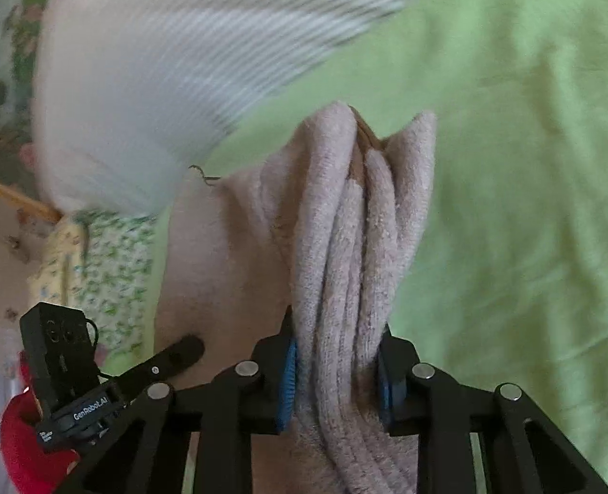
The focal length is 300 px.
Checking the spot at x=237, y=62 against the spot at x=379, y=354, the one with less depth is the spot at x=379, y=354.
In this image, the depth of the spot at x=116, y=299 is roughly 605 mm.
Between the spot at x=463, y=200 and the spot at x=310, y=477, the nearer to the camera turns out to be the spot at x=310, y=477.
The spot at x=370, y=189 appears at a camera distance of 102 mm.
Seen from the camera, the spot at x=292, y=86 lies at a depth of 287 mm.
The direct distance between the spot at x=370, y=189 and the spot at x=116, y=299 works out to 711 mm.
